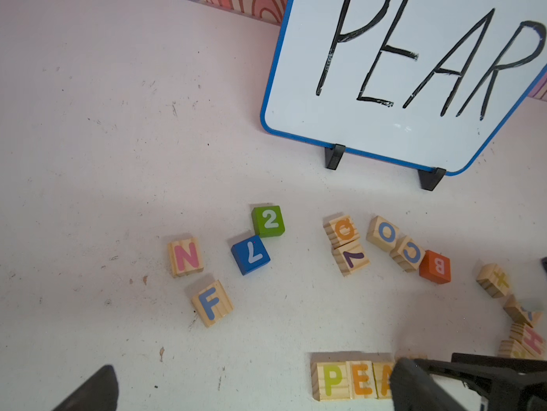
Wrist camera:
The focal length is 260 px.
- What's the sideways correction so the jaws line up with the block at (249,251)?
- 0.6 cm to the right
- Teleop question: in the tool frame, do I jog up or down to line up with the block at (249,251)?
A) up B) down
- B
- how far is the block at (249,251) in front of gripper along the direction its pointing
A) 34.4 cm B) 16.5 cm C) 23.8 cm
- B
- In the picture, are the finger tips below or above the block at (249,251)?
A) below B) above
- A
